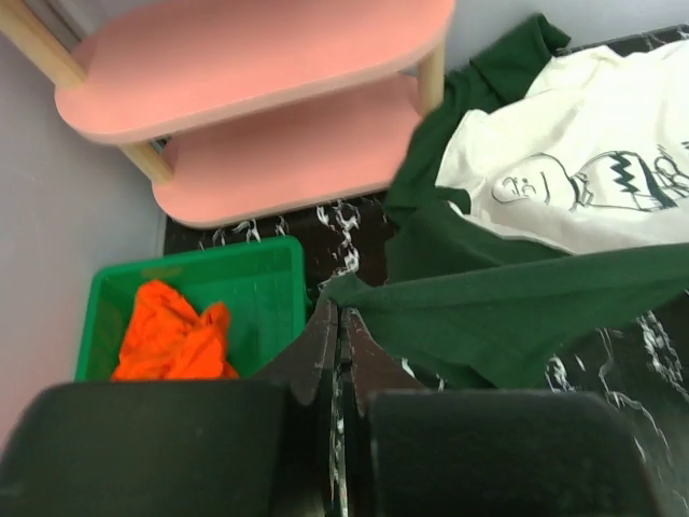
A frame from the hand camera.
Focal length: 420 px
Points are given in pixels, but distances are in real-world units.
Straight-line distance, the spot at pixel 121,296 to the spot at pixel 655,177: 63 cm.
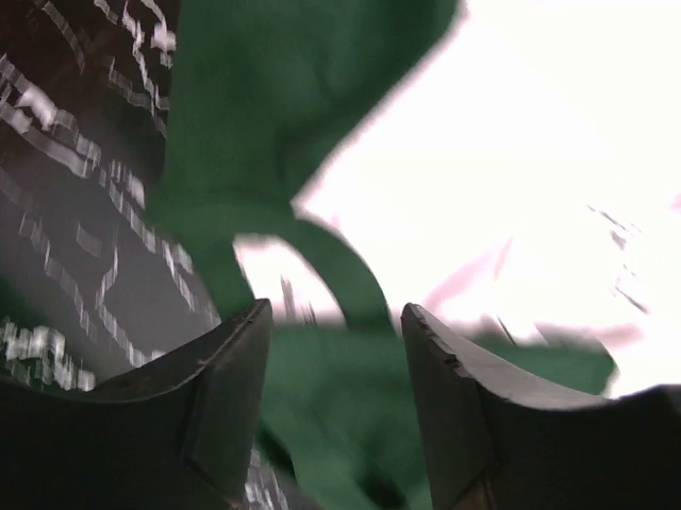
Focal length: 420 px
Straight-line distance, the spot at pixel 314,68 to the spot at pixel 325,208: 6 cm.
